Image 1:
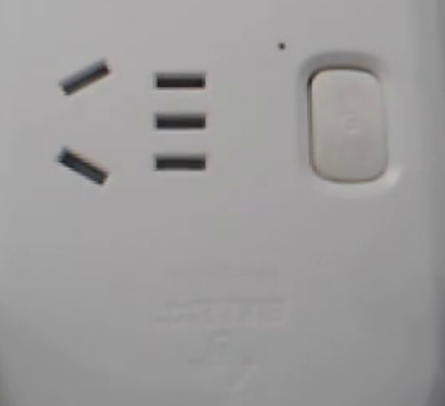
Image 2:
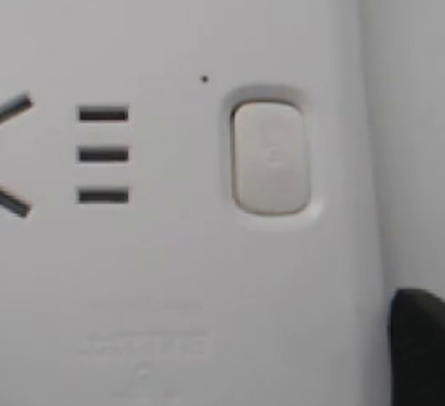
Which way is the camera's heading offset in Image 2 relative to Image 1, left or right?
right
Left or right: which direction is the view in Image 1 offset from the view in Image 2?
left
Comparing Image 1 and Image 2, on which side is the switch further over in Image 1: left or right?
right
